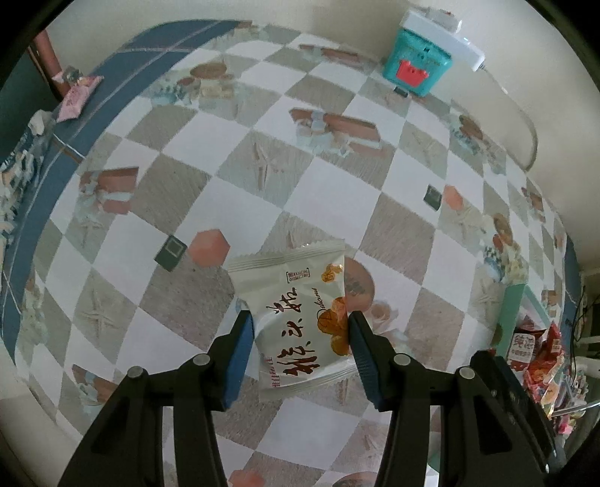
Input: Estimate how far from the lens the checkered tablecloth at (187,180) is. Measure in cm.
Output: 17.1 cm.
Input: How far away from the viewer does the white snack packet at (300,314) sit, in cm?
Output: 11.7 cm.
Input: From the camera's point of view, which is nearer: the spot at (171,290) or the spot at (491,230)?
Output: The spot at (171,290).
